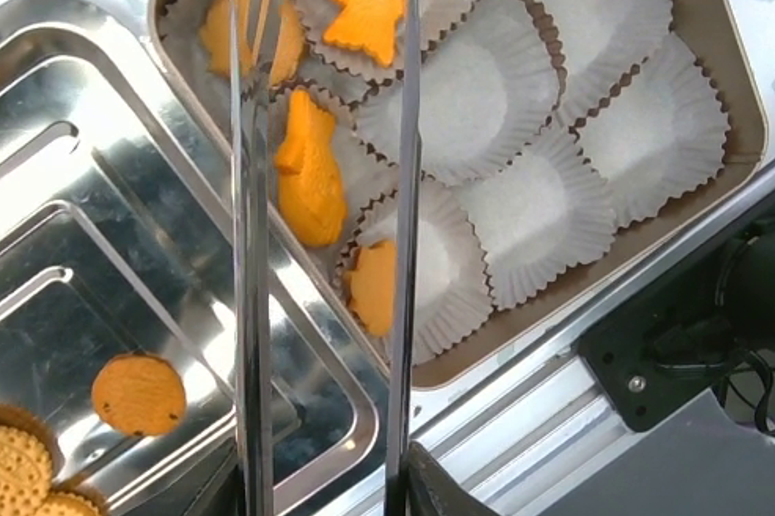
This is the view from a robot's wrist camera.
Q1. To approach the orange cookie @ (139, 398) from its side facing toward the gripper, should you come in from the left or right, in the camera's view?
A1. Right.

Q2. Suppose two copies of the orange cookie slid sideways at the same speed in opposite directions. Which way, right or left, is the one that exits the photo last going?
A2. Right.

Q3. Suppose the image is mirrored so that its left and right trade places. Is the silver tray @ (38, 227) then on the right or left side?
A3. Right.

